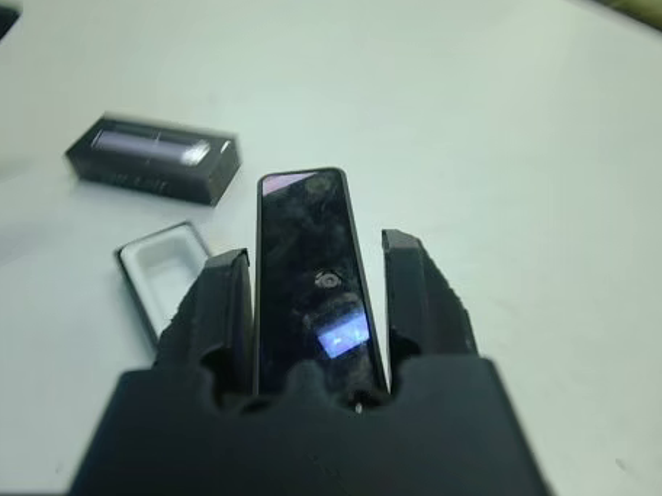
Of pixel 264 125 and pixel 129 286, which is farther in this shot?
pixel 264 125

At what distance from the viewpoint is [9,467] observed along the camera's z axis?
0.19m

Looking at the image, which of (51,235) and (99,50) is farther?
(99,50)

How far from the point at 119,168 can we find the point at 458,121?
26.7cm

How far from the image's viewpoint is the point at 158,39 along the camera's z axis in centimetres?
45.8

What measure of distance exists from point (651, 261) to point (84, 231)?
1.200 feet

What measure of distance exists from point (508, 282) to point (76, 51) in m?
0.47

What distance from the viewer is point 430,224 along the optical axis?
293mm

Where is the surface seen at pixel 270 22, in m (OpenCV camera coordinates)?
(-0.067, -0.249, 0.486)

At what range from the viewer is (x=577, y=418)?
21.2 centimetres

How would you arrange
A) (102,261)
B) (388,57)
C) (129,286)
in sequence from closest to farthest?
(129,286) → (102,261) → (388,57)

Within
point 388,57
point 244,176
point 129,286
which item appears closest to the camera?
point 129,286

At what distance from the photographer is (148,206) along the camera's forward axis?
300mm

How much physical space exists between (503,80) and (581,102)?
0.228ft

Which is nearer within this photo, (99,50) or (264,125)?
(264,125)

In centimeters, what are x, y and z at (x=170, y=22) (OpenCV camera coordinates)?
(-17.9, -25.1, 48.5)

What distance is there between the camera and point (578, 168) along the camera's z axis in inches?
13.03

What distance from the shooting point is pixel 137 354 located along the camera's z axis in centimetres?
22.7

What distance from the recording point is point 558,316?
0.25 m

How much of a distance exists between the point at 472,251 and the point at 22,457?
269mm

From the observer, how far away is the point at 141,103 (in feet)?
1.25

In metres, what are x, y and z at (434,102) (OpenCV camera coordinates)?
(0.091, -0.128, 0.387)

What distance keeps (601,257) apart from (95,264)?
31.9 cm
